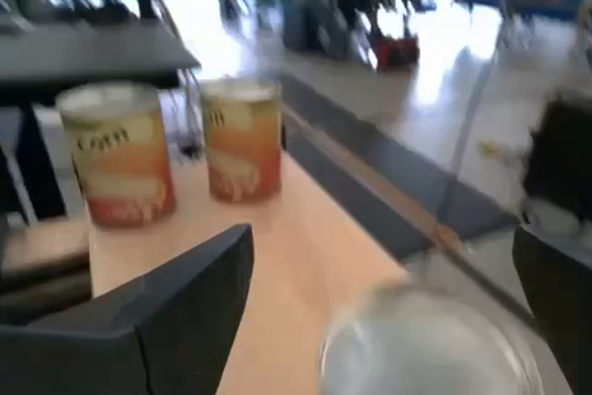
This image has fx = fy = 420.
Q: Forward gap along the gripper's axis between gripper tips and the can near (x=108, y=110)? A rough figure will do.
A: 7 inches
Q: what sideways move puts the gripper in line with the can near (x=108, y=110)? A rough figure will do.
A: Left by 7 inches
